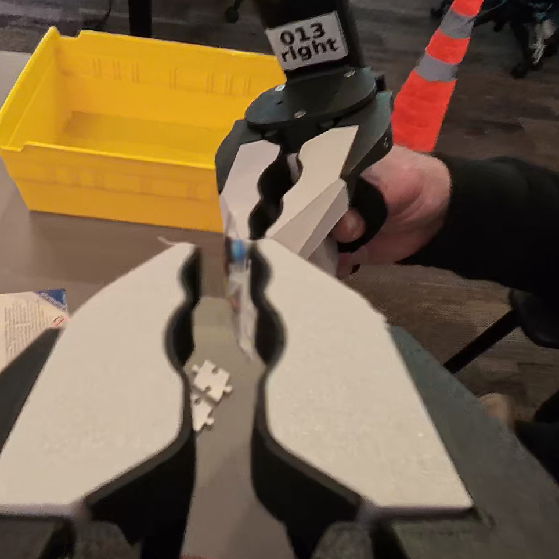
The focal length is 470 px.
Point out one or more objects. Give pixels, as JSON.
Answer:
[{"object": "empty yellow bin", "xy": [127, 143]}, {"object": "strip", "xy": [241, 306]}]

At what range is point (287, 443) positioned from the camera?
71 mm

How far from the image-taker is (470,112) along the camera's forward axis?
88.13 inches

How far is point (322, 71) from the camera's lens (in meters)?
0.28

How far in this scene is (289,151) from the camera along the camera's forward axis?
261 millimetres

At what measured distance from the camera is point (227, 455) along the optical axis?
377 mm

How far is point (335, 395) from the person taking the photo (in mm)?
80
